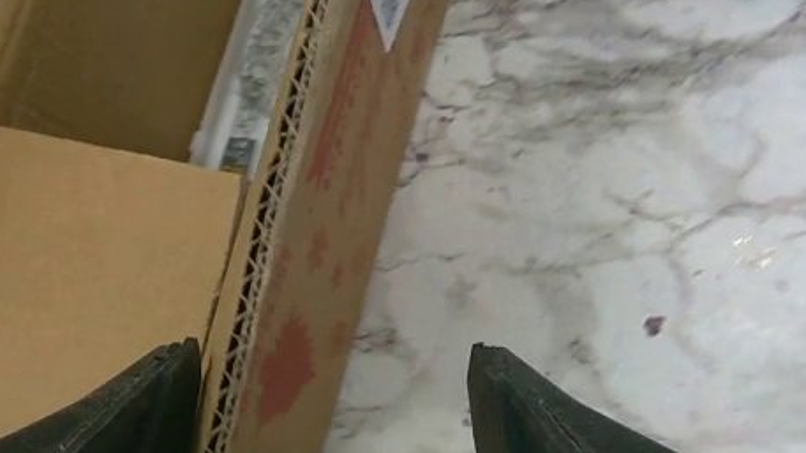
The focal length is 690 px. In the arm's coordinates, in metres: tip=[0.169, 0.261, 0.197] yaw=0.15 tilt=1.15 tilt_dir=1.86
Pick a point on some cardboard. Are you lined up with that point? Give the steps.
Cardboard: pixel (16, 11)
Going straight down, the gripper lands at: (475, 415)
Offset right in the image ≈ -0.143 m
Offset up in the image ≈ 0.147 m
Image right, in the arm's axes = (cos(yaw), sin(yaw)) = (cos(0.15), sin(0.15)) = (0.989, 0.149)
Image up, in the arm's axes = (-sin(yaw), cos(yaw)) = (-0.149, 0.989)
Move = offset right × image right + offset up × image up = -0.143 × (0.989, 0.149) + 0.147 × (-0.149, 0.989) = (-0.163, 0.124) m
Target = tip + move = (0.169, 0.261) + (-0.163, 0.124) = (0.006, 0.385) m
Length of the move = √((-0.163)² + 0.124²) = 0.205 m
Lined up (within 0.02 m)? 0.205 ≥ 0.02, so no
